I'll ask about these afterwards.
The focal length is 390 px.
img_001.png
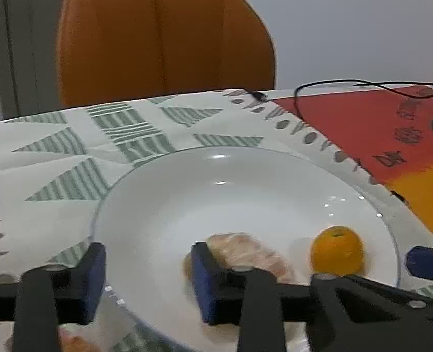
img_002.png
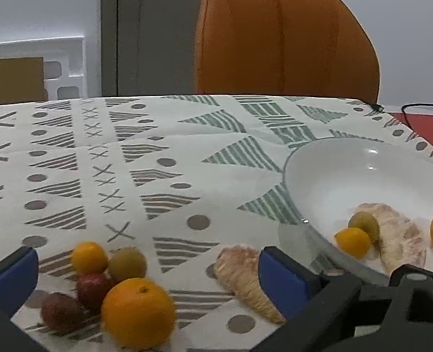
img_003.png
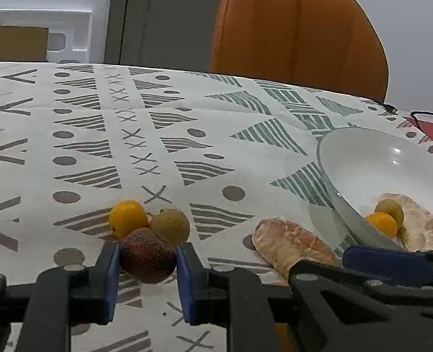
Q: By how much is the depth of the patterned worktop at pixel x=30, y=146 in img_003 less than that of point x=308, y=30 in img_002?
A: 52.6 centimetres
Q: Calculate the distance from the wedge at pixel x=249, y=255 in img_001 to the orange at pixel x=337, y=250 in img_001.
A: about 5.9 centimetres
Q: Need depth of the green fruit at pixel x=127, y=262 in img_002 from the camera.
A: about 23.2 centimetres
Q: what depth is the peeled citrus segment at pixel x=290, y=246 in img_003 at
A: about 24.8 centimetres
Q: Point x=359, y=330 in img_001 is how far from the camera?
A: about 7.0 centimetres
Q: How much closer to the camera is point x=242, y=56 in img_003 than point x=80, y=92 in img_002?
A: 89.4 centimetres
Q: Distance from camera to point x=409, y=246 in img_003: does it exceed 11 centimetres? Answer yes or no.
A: yes
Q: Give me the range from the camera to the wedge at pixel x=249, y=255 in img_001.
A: about 24.9 centimetres
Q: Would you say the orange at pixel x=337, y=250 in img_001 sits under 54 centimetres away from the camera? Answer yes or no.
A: yes
